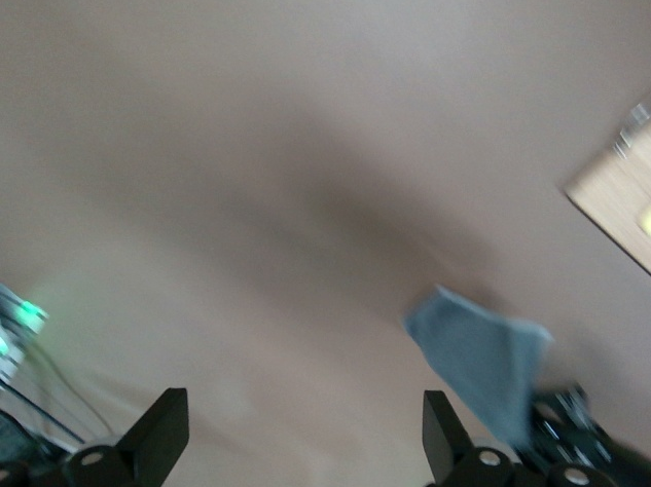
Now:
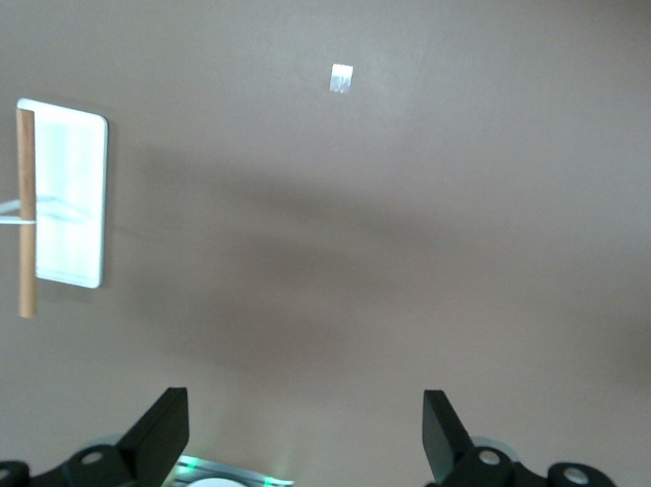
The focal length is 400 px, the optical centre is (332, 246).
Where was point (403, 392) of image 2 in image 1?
[193, 259]
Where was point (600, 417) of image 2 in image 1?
[395, 369]
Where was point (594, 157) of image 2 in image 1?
[498, 54]
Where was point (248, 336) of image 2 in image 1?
[23, 113]
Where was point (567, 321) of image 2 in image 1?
[397, 249]
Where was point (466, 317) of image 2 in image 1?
[286, 197]
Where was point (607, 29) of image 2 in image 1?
out of view
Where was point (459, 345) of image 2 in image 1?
[269, 228]
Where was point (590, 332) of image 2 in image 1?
[418, 273]
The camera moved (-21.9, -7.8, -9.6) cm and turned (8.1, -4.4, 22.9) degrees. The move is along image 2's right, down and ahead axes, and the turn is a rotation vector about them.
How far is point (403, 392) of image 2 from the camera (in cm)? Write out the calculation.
Same point in image 1: (193, 259)
Lens distortion: small
Corrected for the turn = (193, 259) rotated by (-8.1, 4.4, -22.9) degrees = (250, 361)
Shift in x = 250 − 403 = -153 px
Pixels from centre = 250 − 332 = -82 px
Depth = (focal length × move right − pixels from centre × move ahead) ÷ shift = (400 × (-21.9) − (-82) × (-9.6)) ÷ (-153) = (-8760 − 787.2) ÷ (-153) = -9547.2 ÷ (-153) = 62.4 cm
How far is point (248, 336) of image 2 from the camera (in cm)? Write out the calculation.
Same point in image 1: (23, 113)
Lens distortion: small
Corrected for the turn = (23, 113) rotated by (-8.1, 4.4, -22.9) degrees = (58, 292)
Shift in x = 58 − 248 = -190 px
Pixels from centre = 58 − 332 = -274 px
Depth = (focal length × move right − pixels from centre × move ahead) ÷ shift = (400 × (-21.9) − (-274) × (-9.6)) ÷ (-190) = (-8760 − 2630.4) ÷ (-190) = -11390.4 ÷ (-190) = 59.9 cm
